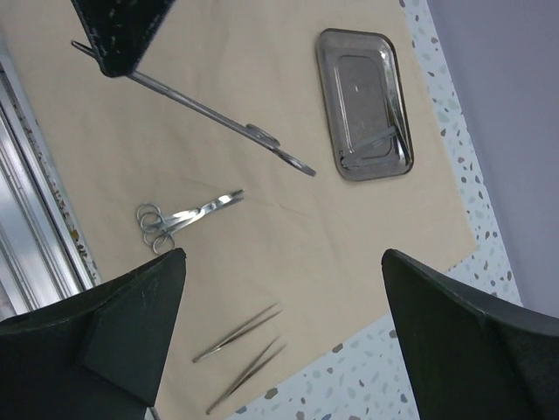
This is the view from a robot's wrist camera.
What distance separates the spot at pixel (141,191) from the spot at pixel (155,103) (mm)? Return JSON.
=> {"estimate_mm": 110}
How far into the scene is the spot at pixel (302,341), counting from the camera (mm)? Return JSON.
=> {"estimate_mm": 491}
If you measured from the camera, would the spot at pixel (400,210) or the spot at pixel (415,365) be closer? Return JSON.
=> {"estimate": "spot at pixel (415,365)"}
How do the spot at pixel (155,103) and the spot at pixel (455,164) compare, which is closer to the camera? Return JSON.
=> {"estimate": "spot at pixel (155,103)"}
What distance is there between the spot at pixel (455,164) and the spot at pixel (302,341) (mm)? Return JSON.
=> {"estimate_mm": 451}
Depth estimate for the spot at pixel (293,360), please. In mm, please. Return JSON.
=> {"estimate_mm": 484}
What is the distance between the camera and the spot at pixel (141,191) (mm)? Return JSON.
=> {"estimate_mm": 408}
